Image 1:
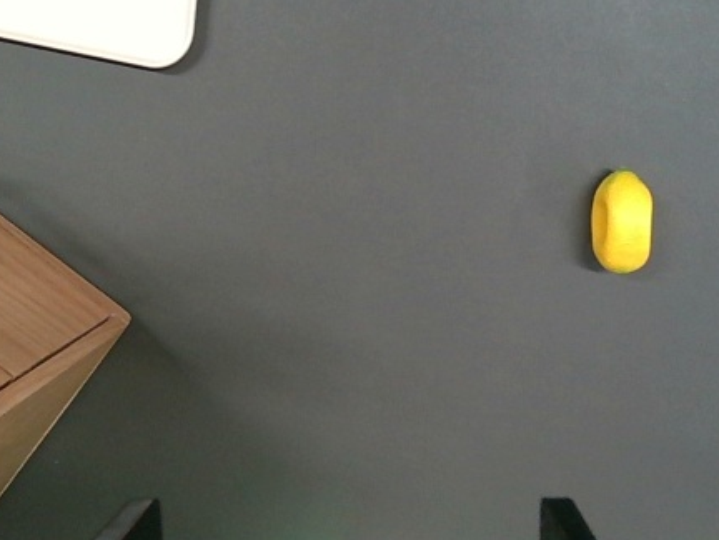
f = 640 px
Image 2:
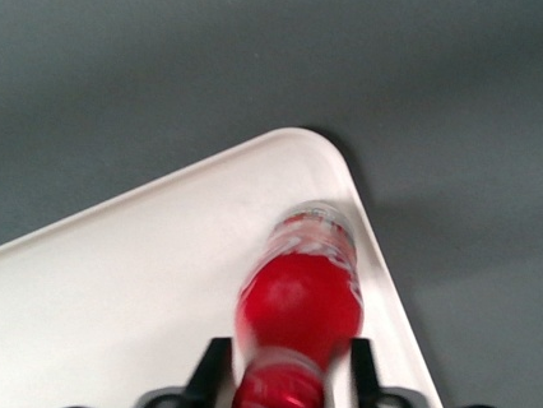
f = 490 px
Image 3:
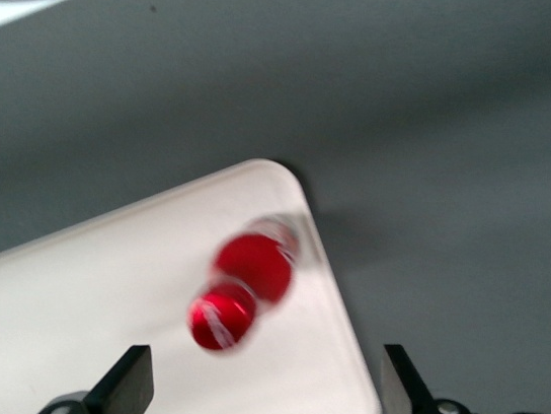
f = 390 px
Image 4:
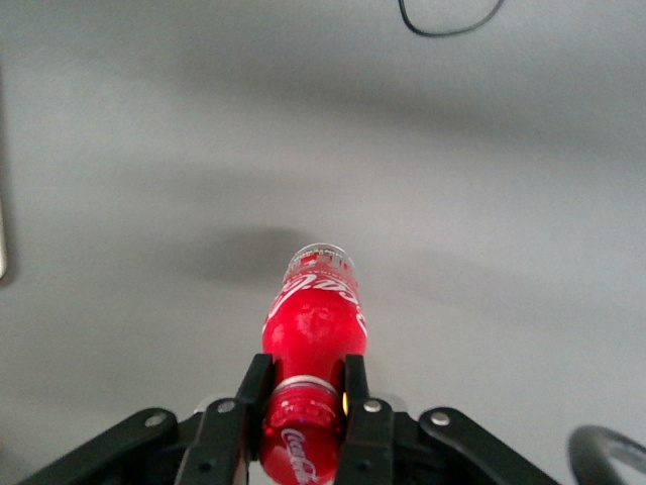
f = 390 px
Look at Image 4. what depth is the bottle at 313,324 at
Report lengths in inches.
6.6
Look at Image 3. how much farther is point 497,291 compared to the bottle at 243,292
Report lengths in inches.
5.3
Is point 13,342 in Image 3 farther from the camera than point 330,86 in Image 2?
Yes.
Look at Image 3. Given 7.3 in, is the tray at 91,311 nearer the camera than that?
No.
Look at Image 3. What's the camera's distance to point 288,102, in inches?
12.9
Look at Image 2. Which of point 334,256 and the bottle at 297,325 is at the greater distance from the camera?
point 334,256
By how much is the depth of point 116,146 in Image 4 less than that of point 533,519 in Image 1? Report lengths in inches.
9.7
